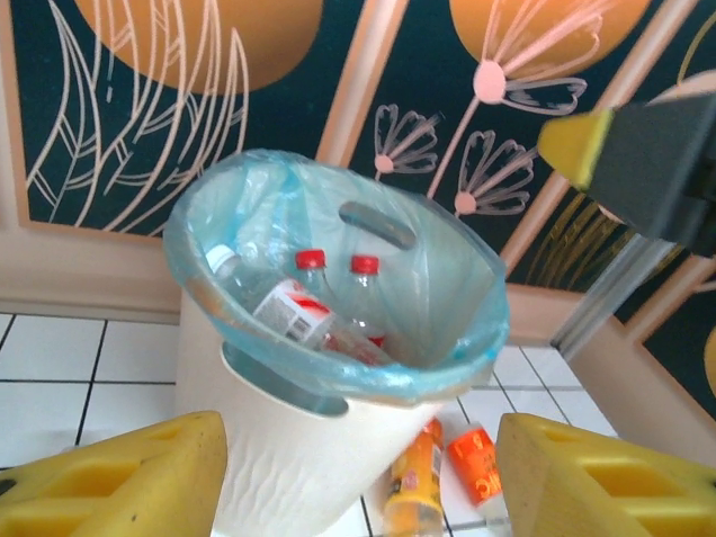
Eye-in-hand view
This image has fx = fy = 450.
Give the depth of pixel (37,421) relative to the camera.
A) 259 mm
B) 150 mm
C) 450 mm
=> C
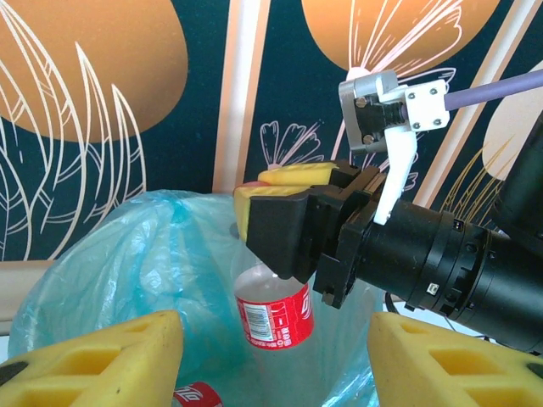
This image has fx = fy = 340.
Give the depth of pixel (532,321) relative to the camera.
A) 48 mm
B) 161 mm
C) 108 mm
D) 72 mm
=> B
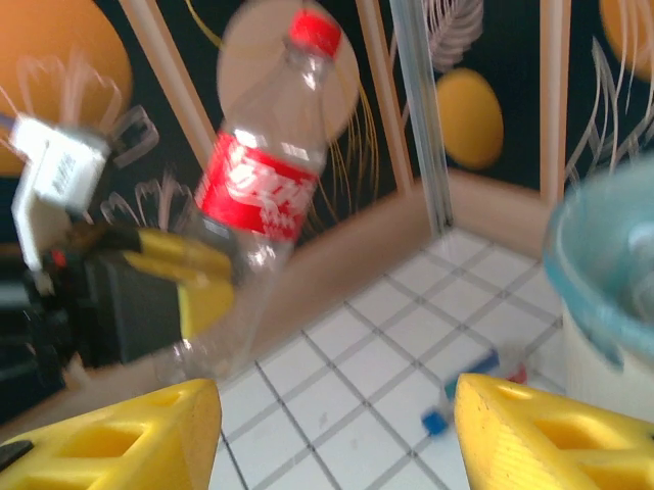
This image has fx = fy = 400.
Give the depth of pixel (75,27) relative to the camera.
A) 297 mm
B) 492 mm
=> B
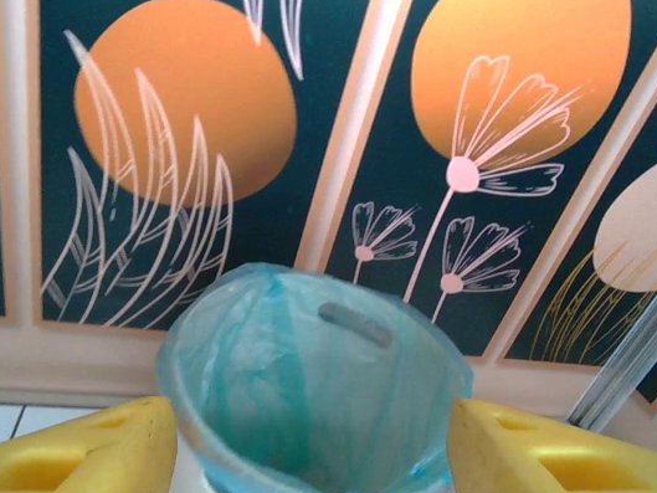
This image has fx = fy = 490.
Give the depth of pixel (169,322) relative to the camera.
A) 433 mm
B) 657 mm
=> B
